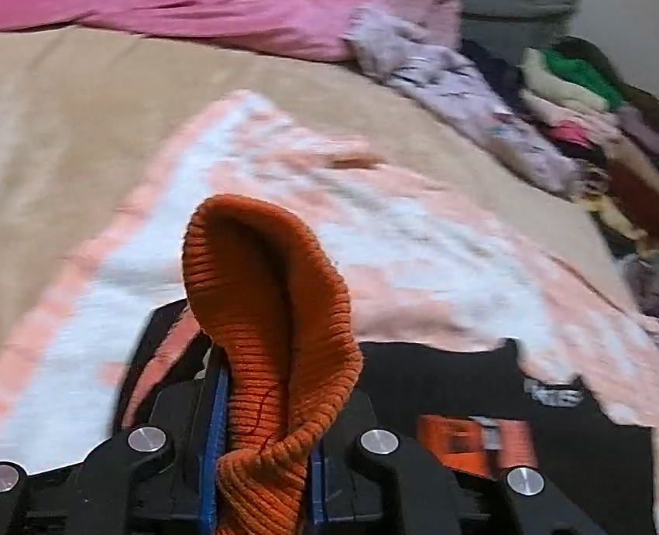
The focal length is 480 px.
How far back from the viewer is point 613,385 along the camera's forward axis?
57.2 centimetres

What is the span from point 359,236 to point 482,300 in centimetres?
15.7

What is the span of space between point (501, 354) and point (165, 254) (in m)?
0.308

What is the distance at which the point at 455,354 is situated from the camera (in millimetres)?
393

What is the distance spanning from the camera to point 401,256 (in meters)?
0.487

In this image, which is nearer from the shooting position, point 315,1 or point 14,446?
point 14,446

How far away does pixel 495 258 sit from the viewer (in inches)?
23.73

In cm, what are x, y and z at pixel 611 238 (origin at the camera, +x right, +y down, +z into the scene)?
(115.7, -9.8, 169.9)

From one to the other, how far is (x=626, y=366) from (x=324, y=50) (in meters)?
0.777

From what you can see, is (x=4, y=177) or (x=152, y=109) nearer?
(x=4, y=177)

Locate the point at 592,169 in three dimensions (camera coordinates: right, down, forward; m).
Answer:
(1.005, -0.344, 1.583)

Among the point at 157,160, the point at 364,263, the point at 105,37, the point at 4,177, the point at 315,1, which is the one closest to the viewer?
the point at 4,177

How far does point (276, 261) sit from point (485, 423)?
31.7 centimetres

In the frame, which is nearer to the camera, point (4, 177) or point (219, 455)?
point (219, 455)

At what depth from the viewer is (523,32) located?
1813mm

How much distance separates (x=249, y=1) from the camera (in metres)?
0.709

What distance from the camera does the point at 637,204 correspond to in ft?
5.517

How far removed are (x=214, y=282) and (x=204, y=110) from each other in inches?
17.95

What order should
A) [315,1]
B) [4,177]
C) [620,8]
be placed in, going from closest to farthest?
[4,177]
[315,1]
[620,8]

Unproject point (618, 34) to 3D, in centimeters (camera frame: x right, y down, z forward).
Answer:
(151.5, -111.9, 188.1)

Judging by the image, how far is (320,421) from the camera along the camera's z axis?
7.9 cm

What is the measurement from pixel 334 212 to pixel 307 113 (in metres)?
0.247

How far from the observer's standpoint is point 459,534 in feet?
0.188
